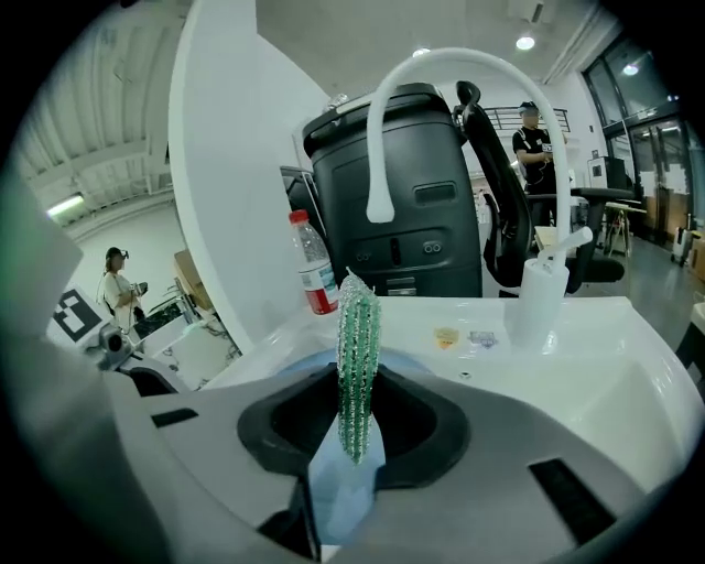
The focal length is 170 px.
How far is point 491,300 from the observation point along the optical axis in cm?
24.1

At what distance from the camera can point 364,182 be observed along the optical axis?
0.476m

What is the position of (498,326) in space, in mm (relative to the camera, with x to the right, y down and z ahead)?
(222, 69, 206)

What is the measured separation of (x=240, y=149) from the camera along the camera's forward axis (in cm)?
27.8

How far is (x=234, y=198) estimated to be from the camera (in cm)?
28.9

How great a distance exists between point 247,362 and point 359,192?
54.2 centimetres

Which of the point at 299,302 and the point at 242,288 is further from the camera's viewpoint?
the point at 299,302

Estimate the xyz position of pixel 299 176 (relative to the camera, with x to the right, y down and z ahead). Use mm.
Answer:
(-303, -568, 786)

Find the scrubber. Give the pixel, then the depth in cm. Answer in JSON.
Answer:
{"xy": [357, 347], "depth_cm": 8.2}

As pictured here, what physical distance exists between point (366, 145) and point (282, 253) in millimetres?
411

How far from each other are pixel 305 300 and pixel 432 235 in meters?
0.427

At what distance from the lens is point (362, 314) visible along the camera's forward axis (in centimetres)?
8.1

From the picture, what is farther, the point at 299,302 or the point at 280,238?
the point at 299,302

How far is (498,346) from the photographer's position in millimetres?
184

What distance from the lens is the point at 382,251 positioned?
0.546 meters

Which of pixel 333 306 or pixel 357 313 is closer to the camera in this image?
pixel 357 313

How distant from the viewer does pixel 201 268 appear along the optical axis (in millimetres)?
329

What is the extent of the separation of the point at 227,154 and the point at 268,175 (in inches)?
4.44
